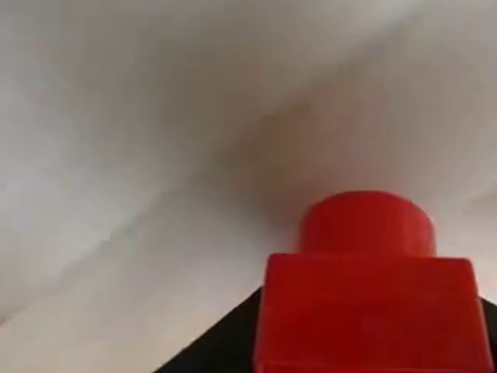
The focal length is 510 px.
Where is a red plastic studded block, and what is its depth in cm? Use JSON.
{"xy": [371, 345], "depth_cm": 7.0}
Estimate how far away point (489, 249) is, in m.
0.127
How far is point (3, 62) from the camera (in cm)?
9.7
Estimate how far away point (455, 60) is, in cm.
10.3
